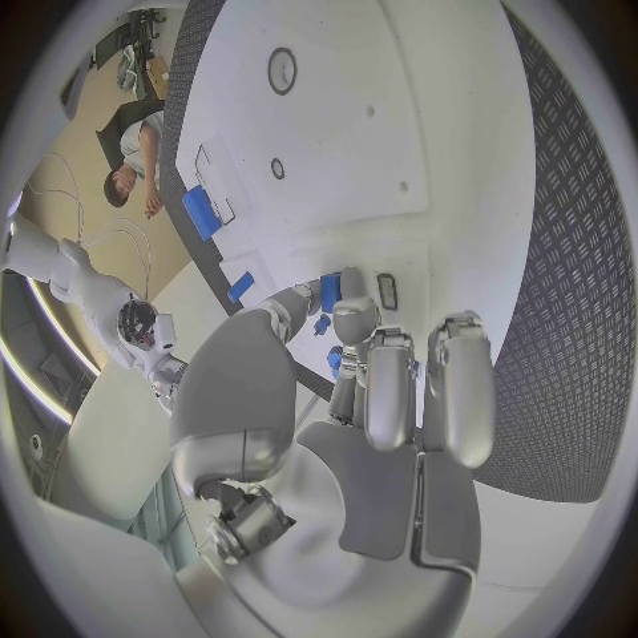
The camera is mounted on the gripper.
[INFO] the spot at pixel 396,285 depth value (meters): 0.10
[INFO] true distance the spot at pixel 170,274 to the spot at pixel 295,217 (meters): 1.23
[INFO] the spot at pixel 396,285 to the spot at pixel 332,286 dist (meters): 0.04
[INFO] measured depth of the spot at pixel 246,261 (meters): 0.21
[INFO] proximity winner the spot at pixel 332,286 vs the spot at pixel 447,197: spot at pixel 447,197
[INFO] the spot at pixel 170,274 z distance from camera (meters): 0.90
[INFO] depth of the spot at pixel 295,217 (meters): 0.12
